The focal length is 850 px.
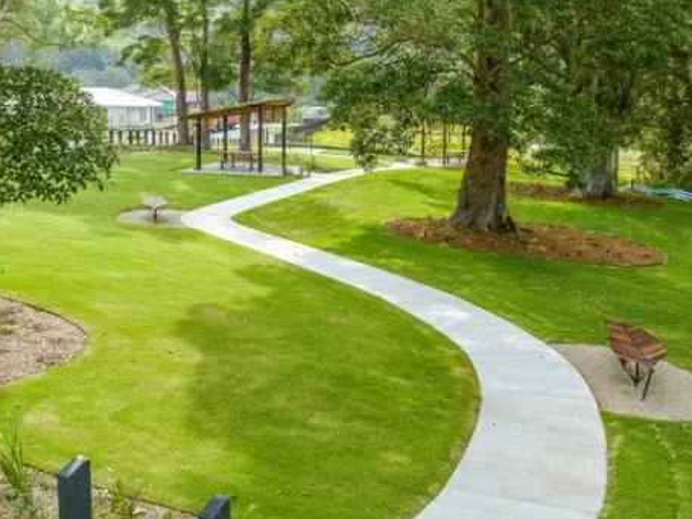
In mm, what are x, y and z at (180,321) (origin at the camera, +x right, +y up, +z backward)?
(-2351, -882, -11978)

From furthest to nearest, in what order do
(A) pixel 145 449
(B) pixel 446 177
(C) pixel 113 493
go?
(B) pixel 446 177, (A) pixel 145 449, (C) pixel 113 493

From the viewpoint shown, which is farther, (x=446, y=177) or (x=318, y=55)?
(x=446, y=177)

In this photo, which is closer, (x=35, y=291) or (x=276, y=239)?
(x=35, y=291)

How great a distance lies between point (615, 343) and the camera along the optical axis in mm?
10486

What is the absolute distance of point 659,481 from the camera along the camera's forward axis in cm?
776

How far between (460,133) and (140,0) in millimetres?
15436

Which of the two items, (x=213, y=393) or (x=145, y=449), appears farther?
(x=213, y=393)

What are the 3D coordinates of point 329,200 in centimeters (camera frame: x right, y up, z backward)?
(-48, 168, -2406)

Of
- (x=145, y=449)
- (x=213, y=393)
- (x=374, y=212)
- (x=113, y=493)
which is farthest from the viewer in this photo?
(x=374, y=212)

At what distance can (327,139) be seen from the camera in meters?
52.7

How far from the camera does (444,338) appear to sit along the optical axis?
12167 mm

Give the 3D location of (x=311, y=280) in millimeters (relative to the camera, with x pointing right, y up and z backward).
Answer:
(-627, -376, -15115)

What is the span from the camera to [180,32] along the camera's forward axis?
134 ft

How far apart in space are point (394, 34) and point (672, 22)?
813 cm

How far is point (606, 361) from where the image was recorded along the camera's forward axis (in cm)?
1139

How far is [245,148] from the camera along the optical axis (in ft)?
116

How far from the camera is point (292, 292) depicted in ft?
46.4

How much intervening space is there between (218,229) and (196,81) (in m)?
27.7

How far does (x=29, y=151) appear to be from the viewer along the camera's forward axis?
29.2 ft

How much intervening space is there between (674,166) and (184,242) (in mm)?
24040

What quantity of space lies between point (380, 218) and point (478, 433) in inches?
535

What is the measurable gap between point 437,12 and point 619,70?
37.5 ft
